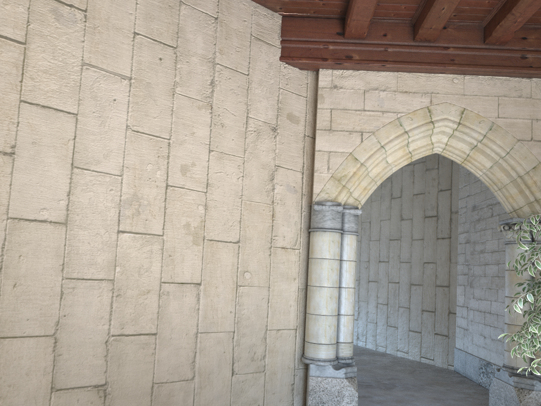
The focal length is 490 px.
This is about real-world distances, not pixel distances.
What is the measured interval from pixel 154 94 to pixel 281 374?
2.41 metres

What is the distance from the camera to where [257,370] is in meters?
3.80

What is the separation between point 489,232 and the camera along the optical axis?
5.60m

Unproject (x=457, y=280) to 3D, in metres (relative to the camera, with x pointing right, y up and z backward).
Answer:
(2.50, -1.04, -6.49)

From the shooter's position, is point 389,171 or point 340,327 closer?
point 340,327

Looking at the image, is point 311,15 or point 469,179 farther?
point 469,179

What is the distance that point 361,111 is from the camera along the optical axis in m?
4.26

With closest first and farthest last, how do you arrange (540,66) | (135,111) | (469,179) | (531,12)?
(135,111) → (531,12) → (540,66) → (469,179)

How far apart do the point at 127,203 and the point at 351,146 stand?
6.50ft

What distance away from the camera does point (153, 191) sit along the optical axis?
132 inches

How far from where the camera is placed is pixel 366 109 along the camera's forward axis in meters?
4.26

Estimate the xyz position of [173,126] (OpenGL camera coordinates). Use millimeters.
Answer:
(-689, 537, -3486)

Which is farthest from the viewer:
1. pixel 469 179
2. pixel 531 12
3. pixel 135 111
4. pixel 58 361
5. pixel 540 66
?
pixel 469 179

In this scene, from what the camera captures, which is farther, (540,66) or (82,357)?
(540,66)

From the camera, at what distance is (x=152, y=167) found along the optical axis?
3.35 m

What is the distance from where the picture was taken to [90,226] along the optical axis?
3.04m

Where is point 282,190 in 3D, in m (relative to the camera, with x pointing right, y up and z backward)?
(0.10, 0.10, -4.12)

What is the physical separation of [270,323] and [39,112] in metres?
2.29

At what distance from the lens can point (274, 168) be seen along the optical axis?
4.08 meters

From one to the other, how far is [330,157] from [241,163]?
2.72 feet

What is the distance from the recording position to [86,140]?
307 centimetres

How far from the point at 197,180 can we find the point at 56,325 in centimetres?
136

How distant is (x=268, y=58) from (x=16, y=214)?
2333 mm
